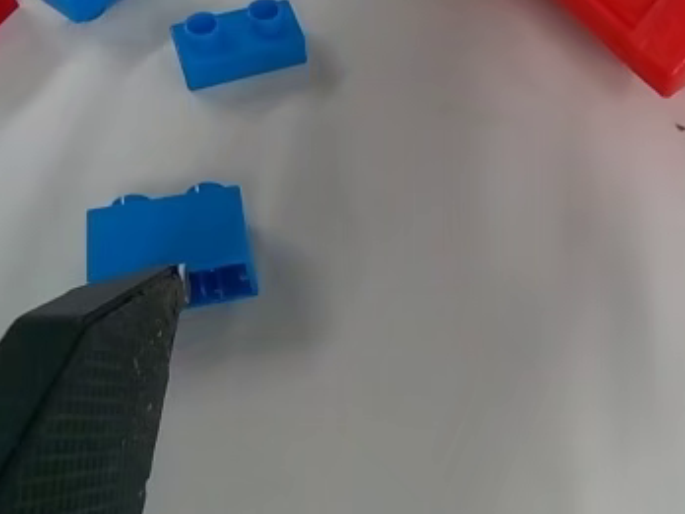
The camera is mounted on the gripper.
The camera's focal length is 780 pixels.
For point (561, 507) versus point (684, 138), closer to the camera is point (561, 507).
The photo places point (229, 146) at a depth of 0.198 m.
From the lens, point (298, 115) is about 0.204 m away.
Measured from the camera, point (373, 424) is 0.164 m away.
